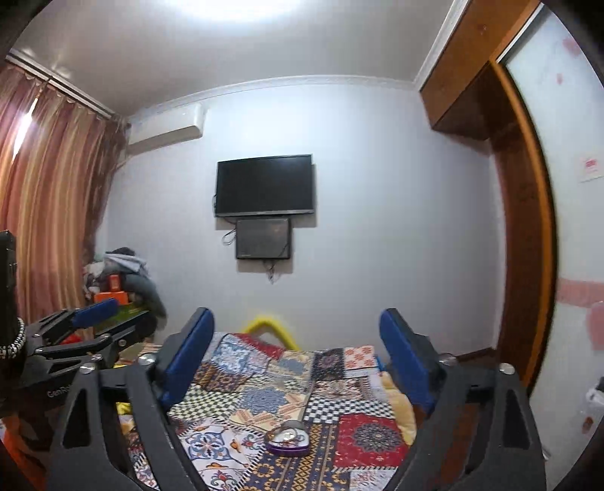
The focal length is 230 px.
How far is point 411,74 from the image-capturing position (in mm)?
1418

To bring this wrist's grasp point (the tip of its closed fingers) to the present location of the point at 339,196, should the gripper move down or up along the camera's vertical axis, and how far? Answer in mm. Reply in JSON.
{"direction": "up", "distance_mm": 417}

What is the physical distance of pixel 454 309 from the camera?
151.7 centimetres

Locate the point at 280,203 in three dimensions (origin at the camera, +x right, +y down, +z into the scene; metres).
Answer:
(-0.099, -0.320, 1.586)

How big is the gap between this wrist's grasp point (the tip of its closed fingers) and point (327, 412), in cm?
52.7

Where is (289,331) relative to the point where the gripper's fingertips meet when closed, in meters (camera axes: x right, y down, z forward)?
(-0.040, 0.557, 1.503)

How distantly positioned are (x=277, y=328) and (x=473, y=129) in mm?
2303

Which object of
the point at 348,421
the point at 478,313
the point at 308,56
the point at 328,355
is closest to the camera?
the point at 348,421

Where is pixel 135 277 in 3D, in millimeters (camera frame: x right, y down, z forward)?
(-1253, 219, 1520)

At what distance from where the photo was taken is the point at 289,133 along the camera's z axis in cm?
166.5

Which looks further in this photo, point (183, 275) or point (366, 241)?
point (183, 275)

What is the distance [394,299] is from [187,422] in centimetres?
151.7

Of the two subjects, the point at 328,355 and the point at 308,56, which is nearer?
the point at 328,355

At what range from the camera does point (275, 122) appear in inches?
66.08

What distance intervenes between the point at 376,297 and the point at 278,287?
0.712 m

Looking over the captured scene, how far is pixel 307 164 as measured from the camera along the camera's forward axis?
1.577m

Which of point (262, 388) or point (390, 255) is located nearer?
point (262, 388)

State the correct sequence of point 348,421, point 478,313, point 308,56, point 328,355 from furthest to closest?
point 478,313
point 308,56
point 328,355
point 348,421

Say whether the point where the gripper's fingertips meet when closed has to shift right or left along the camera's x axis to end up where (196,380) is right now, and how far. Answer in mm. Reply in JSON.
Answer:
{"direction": "left", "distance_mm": 336}

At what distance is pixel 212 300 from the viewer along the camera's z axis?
169.1cm

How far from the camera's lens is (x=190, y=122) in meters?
1.612

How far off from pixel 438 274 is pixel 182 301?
203.1 cm

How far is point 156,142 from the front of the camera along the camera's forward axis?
5.675 ft

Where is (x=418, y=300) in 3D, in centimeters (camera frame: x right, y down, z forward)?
(92.9, 38.2, 154.9)

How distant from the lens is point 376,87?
63.24 inches

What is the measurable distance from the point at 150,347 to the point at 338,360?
105.4 cm

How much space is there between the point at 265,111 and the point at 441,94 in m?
1.446
